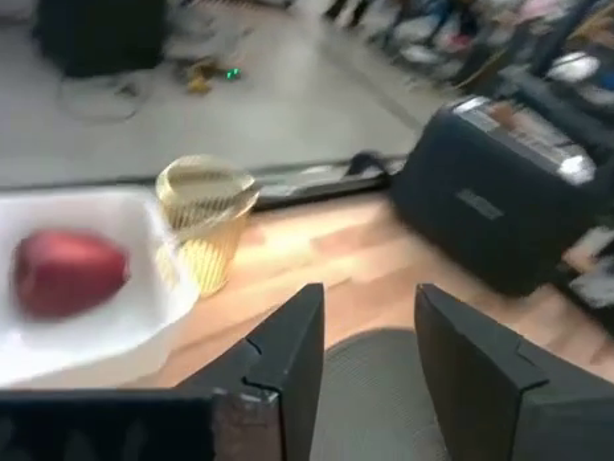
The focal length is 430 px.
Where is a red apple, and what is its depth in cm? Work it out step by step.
Position in the image: (70, 264)
Edge pixels: (70, 231), (70, 314)
Span in the image = 314 - 231 = 83 px
True span ≈ 6.3 cm
Depth = focal length * true span / span in the image = 430 * 6.3 / 83 = 32.6 cm
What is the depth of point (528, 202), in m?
0.507
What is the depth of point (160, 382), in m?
0.330
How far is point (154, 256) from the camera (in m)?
0.354
